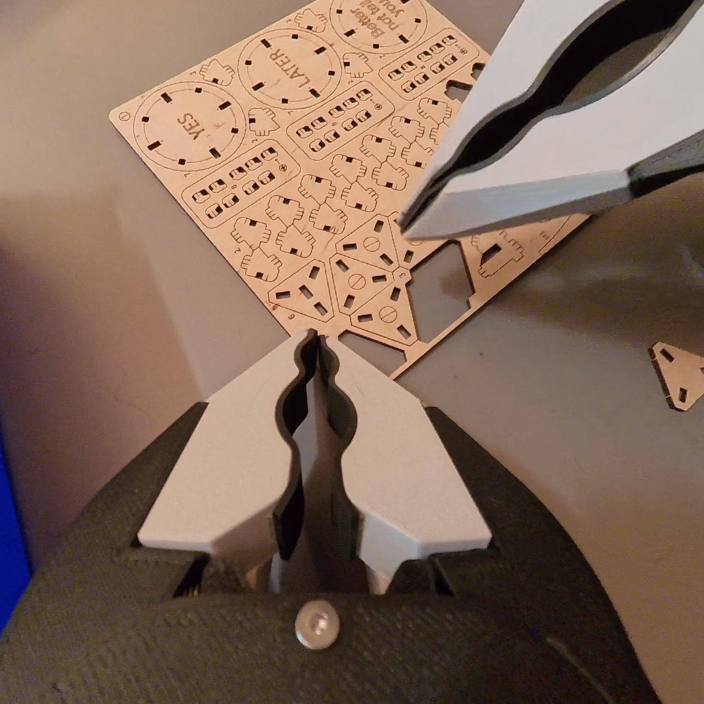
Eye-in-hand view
Q1. The point at (118, 636) and the loose wooden triangle at (684, 374): distance, in inches? No need to be exact.
A1. 8 in

Q2. How much distance separates the camera from the point at (124, 131), in inches? No need to be exact.
A2. 7 in

Q3. Distance of the point at (141, 29) relative to the thin laser-cut wooden sheet at (289, 130), in inches? No need to be exact.
A3. 4 in

Q4. Report the depth value at the thin laser-cut wooden sheet at (289, 130). Use inches. No need to be exact.
A4. 7 in

Q5. Measure how far the point at (124, 131) and the point at (564, 346) are from each other. Use inches. No need to be exact.
A5. 9 in

Q6. Of the loose wooden triangle at (684, 374) and the point at (118, 636), which sits deeper in the scene?
A6. the loose wooden triangle at (684, 374)

